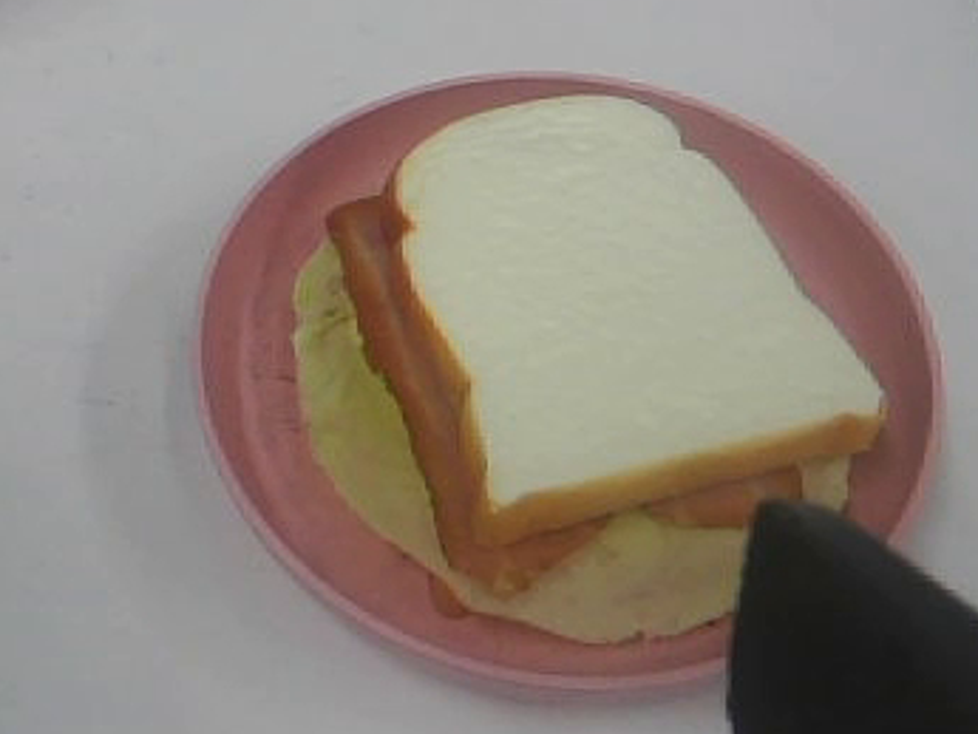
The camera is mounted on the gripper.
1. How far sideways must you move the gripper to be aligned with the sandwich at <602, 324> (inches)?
3.0 inches right
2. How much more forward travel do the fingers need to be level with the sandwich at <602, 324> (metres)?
approx. 0.241 metres
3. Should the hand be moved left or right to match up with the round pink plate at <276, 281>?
left
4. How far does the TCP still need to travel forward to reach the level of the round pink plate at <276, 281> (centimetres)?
approx. 30.0 centimetres
